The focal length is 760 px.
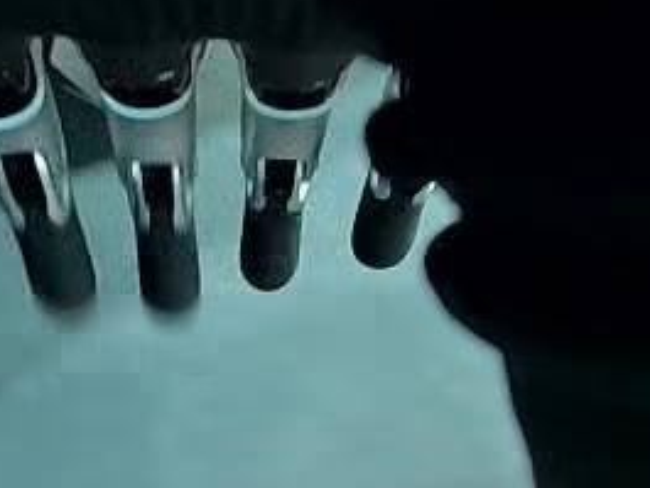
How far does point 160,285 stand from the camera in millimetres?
170

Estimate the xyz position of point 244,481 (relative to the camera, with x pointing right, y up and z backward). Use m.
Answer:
(-0.032, -0.094, -0.291)

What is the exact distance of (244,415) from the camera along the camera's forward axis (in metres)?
0.299

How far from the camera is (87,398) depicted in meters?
0.318

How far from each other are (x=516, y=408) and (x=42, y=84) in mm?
84

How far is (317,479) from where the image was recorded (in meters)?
0.285

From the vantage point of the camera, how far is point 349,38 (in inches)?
2.94

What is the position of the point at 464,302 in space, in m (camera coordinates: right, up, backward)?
(0.013, -0.006, -0.074)

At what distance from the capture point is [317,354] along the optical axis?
0.299 m

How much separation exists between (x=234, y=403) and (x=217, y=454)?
0.072 feet

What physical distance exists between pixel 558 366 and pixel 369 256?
3.92 inches

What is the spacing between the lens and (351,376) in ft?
0.962

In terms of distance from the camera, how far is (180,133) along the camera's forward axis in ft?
0.468

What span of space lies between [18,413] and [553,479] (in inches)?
11.70

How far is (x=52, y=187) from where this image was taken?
13.6 centimetres

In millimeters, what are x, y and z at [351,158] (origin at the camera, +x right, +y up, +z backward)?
(10, 33, -317)
